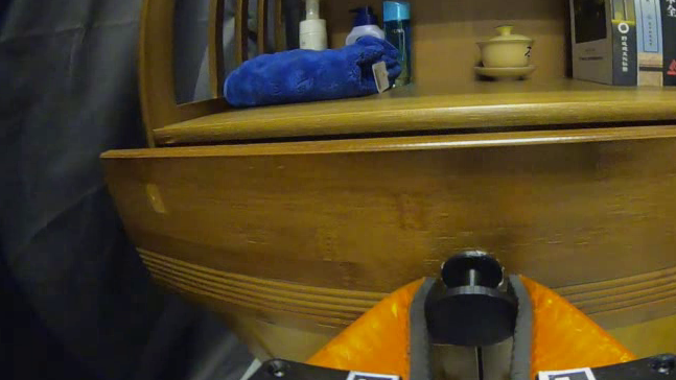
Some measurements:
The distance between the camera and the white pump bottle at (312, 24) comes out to 50 cm.
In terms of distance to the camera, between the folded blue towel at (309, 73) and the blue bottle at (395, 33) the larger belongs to the blue bottle.
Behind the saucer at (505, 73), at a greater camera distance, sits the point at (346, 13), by 13 cm.
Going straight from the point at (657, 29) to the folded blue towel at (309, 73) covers 38 cm.
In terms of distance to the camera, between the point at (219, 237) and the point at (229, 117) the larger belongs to the point at (229, 117).
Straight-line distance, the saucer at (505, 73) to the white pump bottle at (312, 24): 32 cm.
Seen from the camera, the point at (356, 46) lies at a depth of 37 cm.
